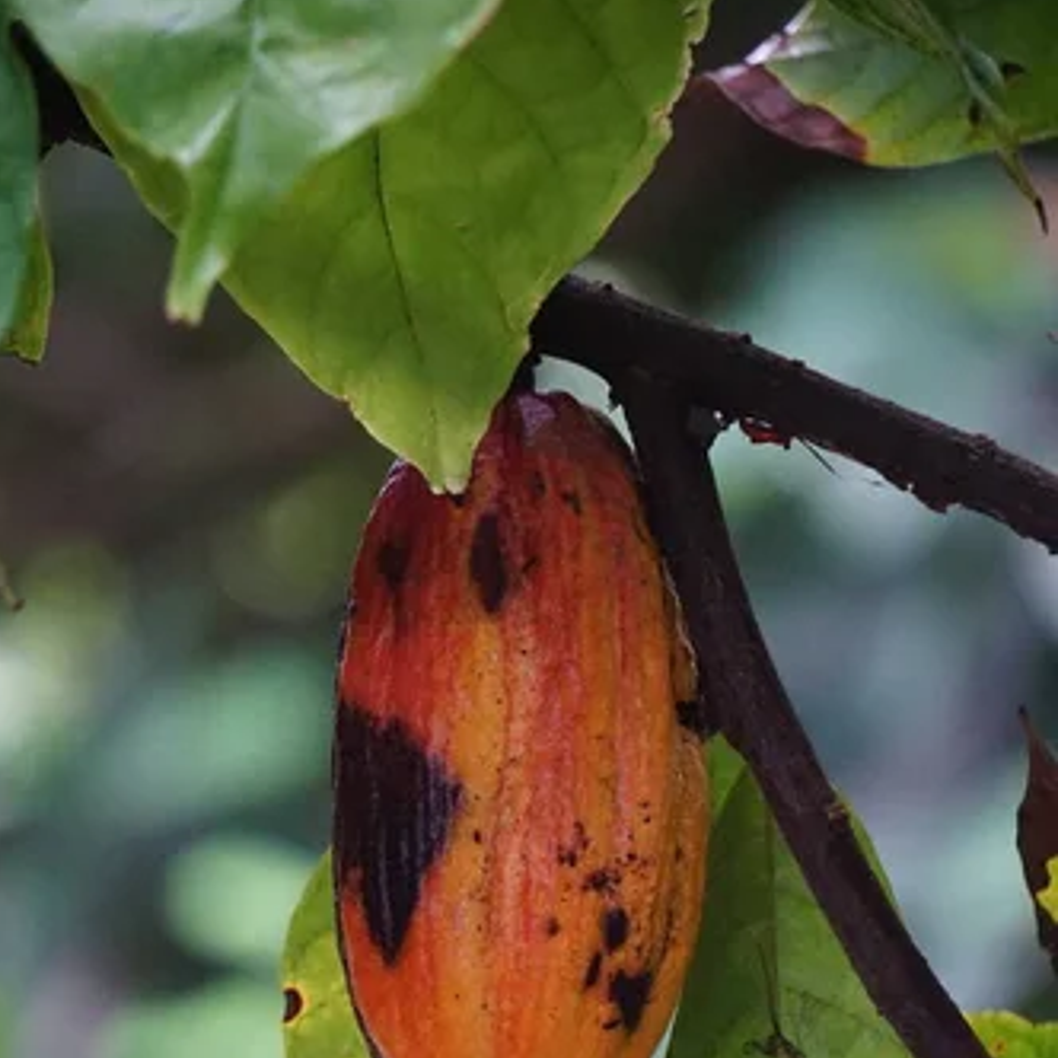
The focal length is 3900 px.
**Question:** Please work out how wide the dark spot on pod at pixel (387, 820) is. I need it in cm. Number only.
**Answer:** 2.4

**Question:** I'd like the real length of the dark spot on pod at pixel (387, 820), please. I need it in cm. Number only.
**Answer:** 4.8

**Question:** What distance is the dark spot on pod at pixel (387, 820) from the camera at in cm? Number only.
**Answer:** 77.4

